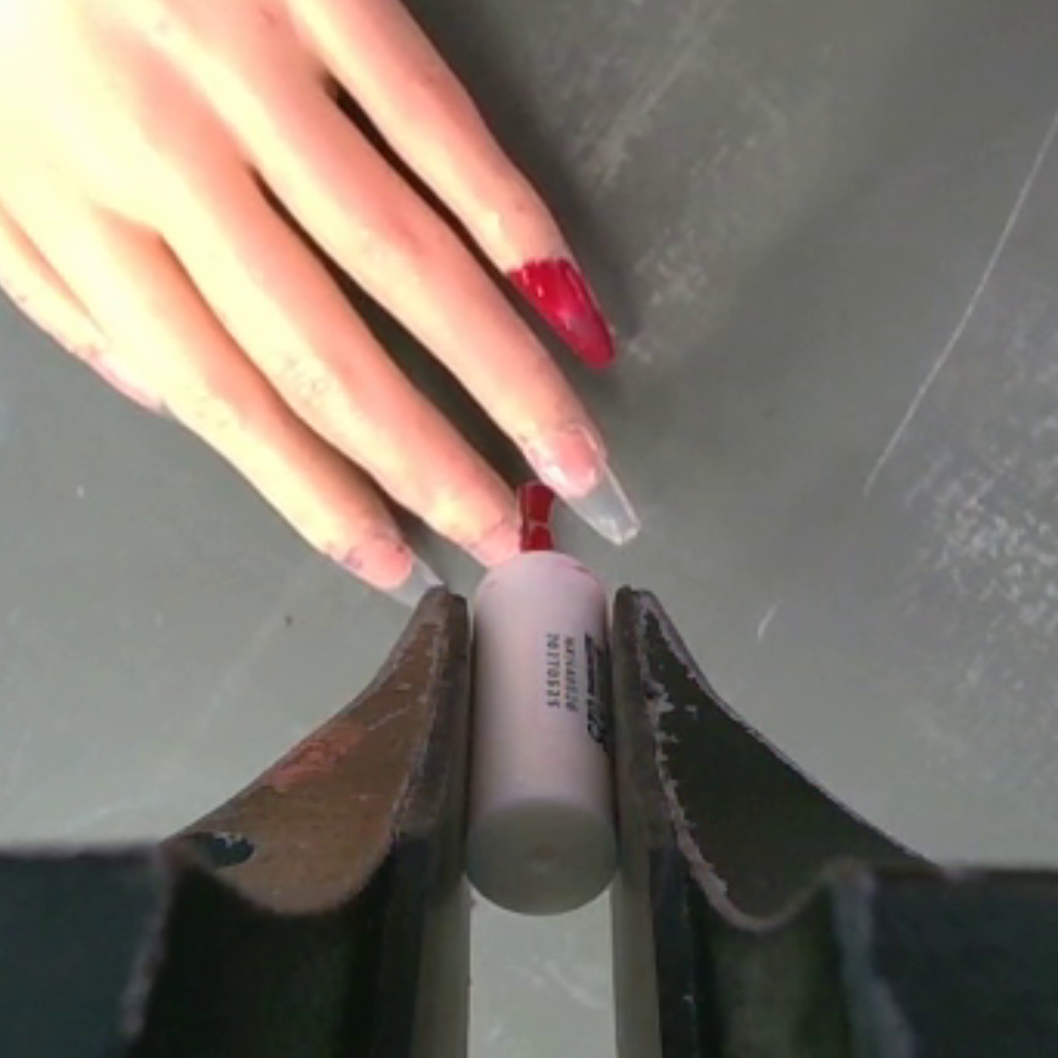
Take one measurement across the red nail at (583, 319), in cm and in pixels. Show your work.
Physical span ≈ 1.9 cm
Opposite edges: (535, 264), (615, 355)
Span in the image = sqrt((615 - 535)^2 + (355 - 264)^2) = 121 px
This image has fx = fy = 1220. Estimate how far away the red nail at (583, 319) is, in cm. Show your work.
Depth = focal length * physical span / span in the image = 1220 * 1.9 / 121 = 19.2 cm
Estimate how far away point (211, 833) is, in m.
0.078
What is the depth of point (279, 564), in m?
0.227
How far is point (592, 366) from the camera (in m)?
0.189
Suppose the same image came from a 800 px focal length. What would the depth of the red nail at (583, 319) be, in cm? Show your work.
Depth = focal length * physical span / span in the image = 800 * 1.9 / 121 = 12.6 cm
